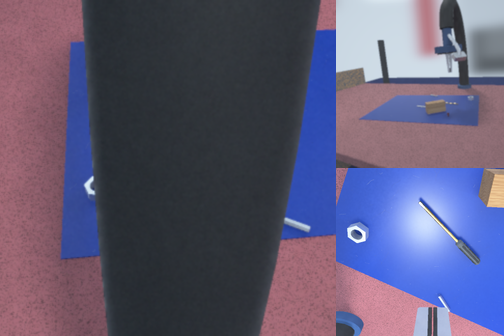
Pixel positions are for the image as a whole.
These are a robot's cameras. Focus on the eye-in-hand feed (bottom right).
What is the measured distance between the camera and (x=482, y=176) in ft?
0.637

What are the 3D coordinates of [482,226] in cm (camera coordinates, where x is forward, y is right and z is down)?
(23.3, 9.5, -3.9)

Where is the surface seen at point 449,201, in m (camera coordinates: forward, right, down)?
(0.217, 0.041, -0.070)

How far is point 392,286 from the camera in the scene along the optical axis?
32.3cm

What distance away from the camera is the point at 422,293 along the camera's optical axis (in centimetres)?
32.6

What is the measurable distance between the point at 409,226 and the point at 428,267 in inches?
3.37

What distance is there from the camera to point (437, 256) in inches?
10.67

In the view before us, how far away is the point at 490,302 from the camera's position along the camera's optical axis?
1.078 ft

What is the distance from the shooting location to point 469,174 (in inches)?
7.77

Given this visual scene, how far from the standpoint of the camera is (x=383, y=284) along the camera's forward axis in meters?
0.322

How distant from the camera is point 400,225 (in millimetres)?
244
